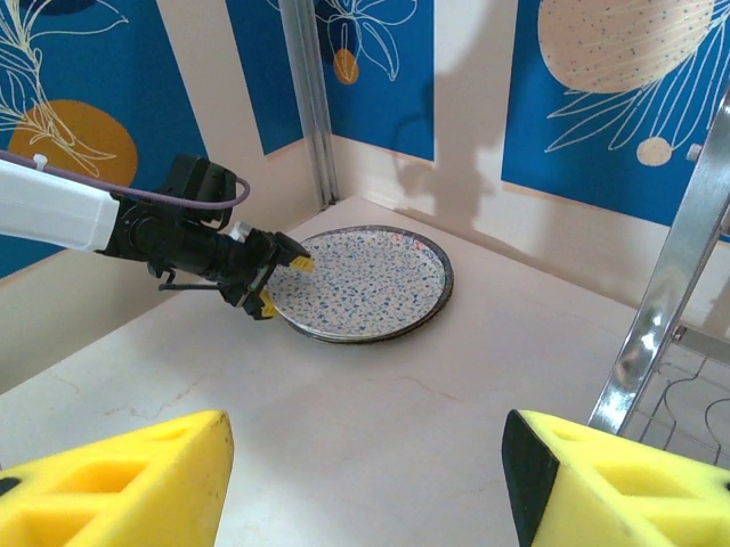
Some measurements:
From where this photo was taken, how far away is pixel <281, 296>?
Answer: 662 mm
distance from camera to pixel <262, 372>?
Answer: 593 mm
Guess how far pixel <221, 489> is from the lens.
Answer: 90 mm
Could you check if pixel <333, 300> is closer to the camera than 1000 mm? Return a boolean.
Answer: true
